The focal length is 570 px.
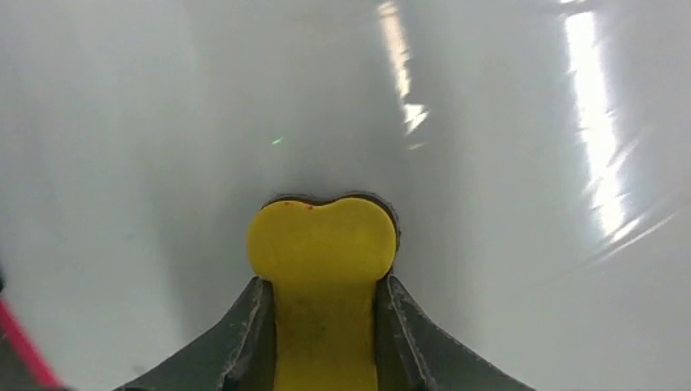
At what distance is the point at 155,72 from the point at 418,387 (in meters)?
0.10

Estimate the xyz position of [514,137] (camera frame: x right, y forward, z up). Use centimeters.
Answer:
(4.0, 13.6, 1.4)

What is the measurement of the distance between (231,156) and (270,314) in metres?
0.04

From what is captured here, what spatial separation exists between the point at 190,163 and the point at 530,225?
0.09 meters

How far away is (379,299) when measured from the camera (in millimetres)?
130

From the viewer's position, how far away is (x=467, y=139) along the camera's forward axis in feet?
0.45

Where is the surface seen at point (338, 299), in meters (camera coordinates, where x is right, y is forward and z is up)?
(-0.002, 0.135, -0.025)

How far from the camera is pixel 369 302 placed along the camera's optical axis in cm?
13.5

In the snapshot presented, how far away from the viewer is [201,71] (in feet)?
0.46

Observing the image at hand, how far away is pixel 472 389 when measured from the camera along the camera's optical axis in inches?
3.01

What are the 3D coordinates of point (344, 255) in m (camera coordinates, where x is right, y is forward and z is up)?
(0.000, 0.135, -0.014)

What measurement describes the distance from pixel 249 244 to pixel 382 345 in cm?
3.9

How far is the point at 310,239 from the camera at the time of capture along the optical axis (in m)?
0.13

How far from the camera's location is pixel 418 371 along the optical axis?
0.08m

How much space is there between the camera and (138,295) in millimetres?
161

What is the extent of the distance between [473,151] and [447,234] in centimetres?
2.2

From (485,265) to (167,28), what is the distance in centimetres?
9.8

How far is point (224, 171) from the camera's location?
14.9cm
